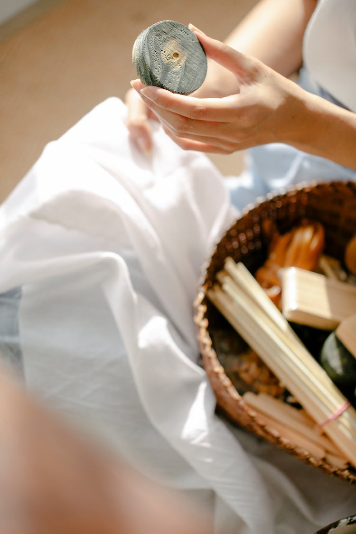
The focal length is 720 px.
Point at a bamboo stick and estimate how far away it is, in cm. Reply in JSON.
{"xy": [277, 319], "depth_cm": 73.0}
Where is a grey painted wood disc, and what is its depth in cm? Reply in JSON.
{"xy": [170, 58], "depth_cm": 56.7}
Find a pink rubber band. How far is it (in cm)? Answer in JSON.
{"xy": [336, 413], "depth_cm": 69.1}
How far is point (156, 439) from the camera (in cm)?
75.9
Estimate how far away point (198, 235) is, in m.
0.820
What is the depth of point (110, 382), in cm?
74.8
